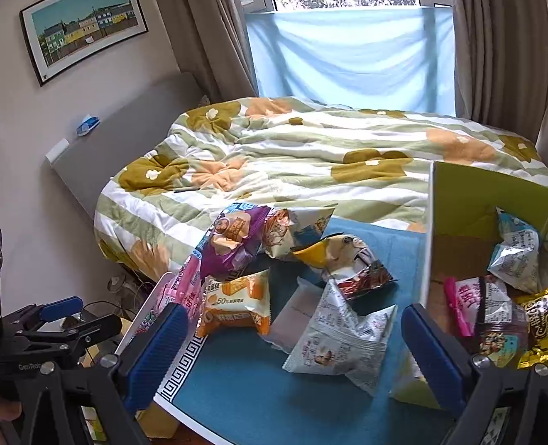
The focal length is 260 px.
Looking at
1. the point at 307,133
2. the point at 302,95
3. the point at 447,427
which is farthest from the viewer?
the point at 302,95

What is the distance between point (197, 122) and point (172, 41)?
69.7cm

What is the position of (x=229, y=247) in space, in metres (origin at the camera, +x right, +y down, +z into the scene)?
(-0.063, 0.034, 0.353)

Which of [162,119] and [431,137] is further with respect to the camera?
[162,119]

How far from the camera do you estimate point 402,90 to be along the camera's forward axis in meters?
1.14

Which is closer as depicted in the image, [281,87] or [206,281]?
[206,281]

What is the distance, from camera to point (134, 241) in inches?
33.16

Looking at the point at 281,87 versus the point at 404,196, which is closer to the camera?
the point at 404,196

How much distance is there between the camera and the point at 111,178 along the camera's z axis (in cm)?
99.4

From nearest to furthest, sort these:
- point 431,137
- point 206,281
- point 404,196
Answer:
point 206,281 → point 404,196 → point 431,137

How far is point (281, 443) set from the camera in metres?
0.21

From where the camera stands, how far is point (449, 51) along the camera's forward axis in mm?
852

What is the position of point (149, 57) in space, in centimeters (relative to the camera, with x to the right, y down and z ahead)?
(-74.8, -97.0, 113.0)

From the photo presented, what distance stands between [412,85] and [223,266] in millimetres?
1369

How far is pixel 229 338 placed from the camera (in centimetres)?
32.5

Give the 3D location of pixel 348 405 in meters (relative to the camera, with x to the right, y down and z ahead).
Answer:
(0.080, 0.205, 0.222)

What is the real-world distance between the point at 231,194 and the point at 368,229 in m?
0.59

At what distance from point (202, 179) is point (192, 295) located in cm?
72.8

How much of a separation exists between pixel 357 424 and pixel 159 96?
5.120ft

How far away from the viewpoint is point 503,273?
0.728 ft

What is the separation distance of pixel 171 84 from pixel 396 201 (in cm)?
137.8

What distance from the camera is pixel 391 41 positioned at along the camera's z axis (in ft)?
3.20

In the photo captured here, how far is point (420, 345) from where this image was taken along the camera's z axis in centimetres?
7.9
